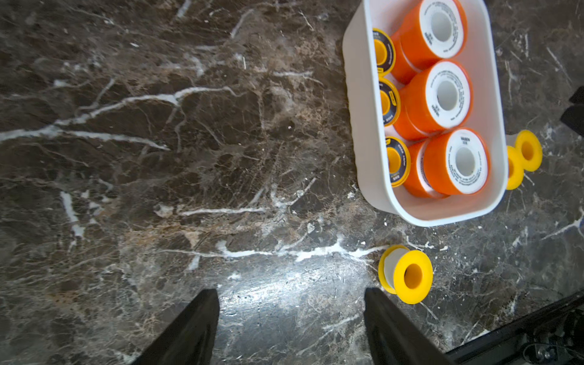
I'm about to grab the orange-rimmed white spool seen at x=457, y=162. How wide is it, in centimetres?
around 7.7 cm
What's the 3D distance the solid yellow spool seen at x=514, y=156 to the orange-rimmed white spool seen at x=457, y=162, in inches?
around 5.1 in
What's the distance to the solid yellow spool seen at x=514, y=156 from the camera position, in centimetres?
around 28.9 cm
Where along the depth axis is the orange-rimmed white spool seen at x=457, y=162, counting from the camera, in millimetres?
around 242 mm
